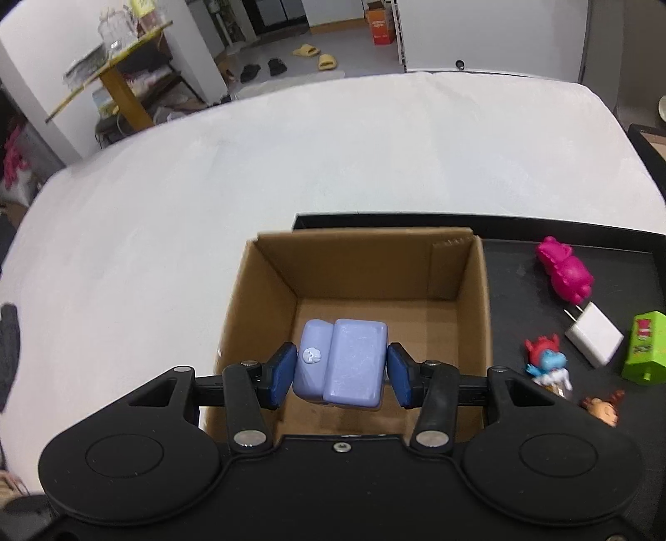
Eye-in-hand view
(1) Please state how far the box at 419,280 has to travel left/right, up/down and forward/back, in directions relative to the camera, to get to the tray at 519,282. Give it in cm. Count left and up and forward as positive. Answer in JSON.
Solution: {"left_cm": -10.3, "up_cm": -0.3, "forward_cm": 2.1}
(2) From the viewpoint of the camera, is the charger to the right or left of the box at 419,280? Answer in JSON.
Solution: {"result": "right"}
(3) Compared with 4 centimetres, is the lilac block at 357,357 wider? Answer in JSON.
Solution: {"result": false}
(4) If the lilac block at 357,357 marks the destination, how far should the tray at 519,282 travel left/right, up/down and forward/back as the camera sees it? Give it in cm. Use signs: + is left and up and forward. Answer in JSON.
Solution: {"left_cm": 15.5, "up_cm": -2.9, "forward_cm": -12.3}
(5) From the camera's point of view, does the charger need to move closer or farther to get to the lilac block at 357,357? Answer in JSON.
Solution: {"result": "closer"}
